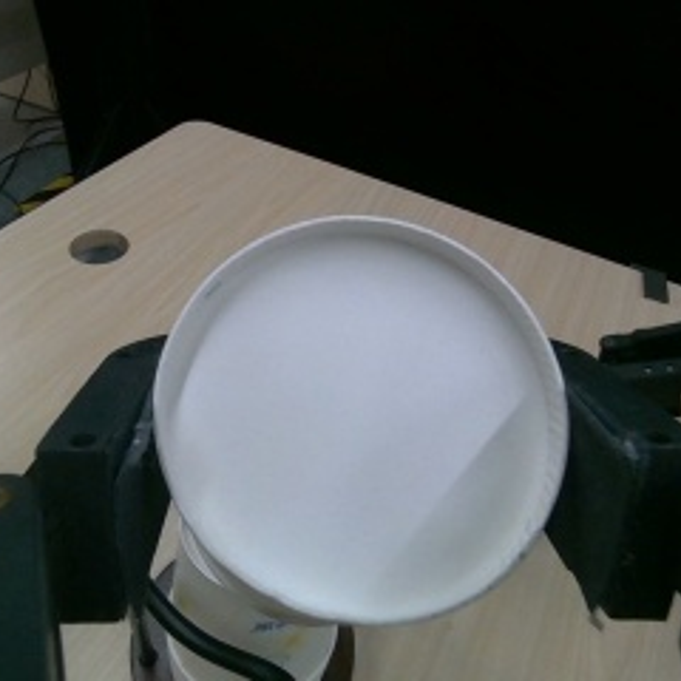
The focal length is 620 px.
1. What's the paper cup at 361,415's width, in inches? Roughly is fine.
2
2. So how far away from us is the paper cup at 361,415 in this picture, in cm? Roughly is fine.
8
